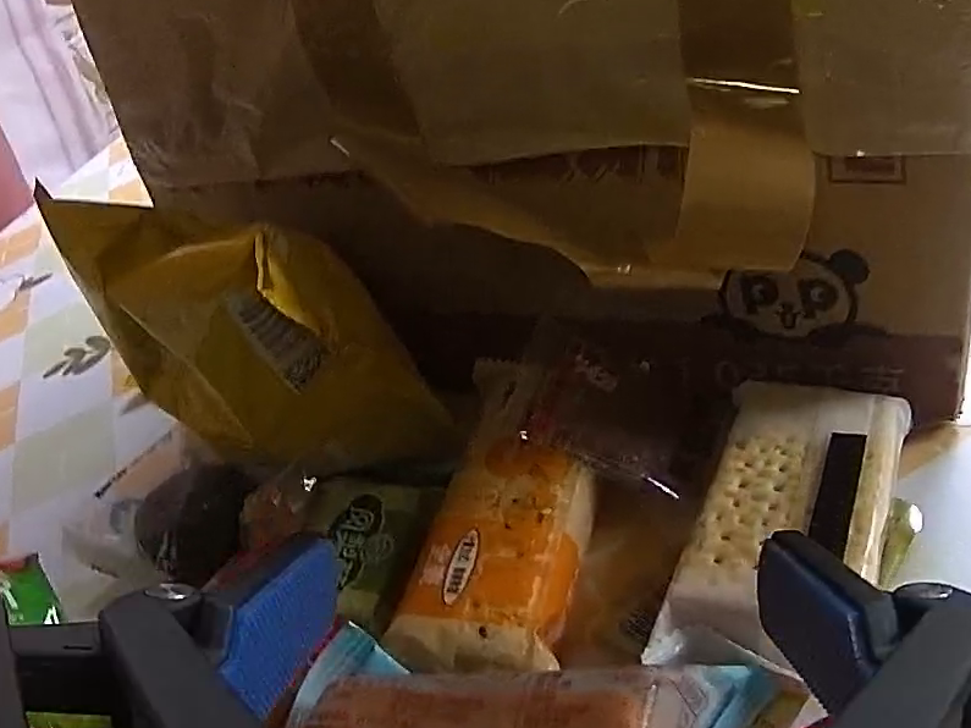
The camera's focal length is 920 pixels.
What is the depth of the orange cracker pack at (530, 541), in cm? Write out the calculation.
Real size ≈ 4.2 cm
Endpoints: (441, 506), (581, 562)
Apparent size = √((581 − 441)² + (562 − 506)²) = 151 px
Depth = focal length × real size ÷ apparent size = 920 × 4.2 ÷ 151 = 25.6 cm
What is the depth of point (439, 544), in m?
0.239
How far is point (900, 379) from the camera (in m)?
0.259
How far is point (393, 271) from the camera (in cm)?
30.4
